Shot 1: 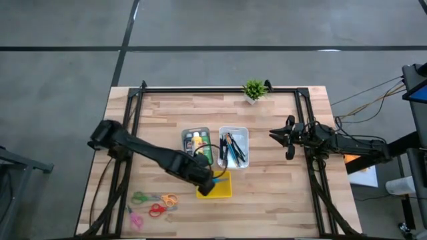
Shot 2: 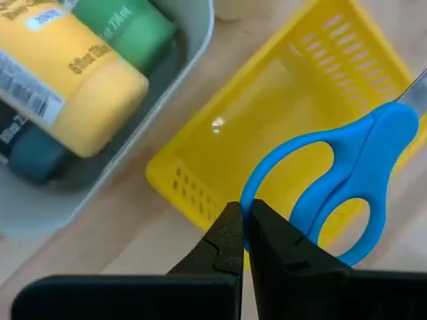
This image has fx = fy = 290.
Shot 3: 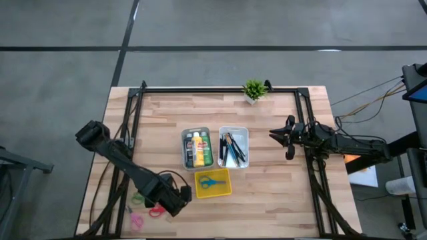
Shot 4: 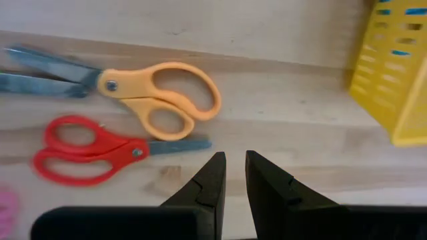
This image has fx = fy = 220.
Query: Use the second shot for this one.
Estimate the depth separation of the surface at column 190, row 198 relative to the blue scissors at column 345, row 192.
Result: About 7.1 cm further away.
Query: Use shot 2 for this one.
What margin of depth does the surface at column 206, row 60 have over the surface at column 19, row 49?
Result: Close to 9.8 cm.
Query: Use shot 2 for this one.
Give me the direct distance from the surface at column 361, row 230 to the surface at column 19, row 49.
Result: Around 27.3 cm, point to point.
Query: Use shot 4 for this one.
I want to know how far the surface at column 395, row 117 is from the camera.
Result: It's about 12.5 cm away.
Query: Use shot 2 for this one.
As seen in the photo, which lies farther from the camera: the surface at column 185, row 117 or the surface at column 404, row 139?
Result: The surface at column 185, row 117 is deeper.
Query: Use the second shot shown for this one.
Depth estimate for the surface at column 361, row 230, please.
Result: The surface at column 361, row 230 sits about 25.4 cm away.
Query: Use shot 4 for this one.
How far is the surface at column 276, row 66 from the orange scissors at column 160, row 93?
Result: They're about 8.6 cm apart.
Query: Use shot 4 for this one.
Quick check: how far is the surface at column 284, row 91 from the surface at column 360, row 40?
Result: Estimated: 6.5 cm.
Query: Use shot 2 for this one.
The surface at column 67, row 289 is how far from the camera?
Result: That's 3.5 cm.
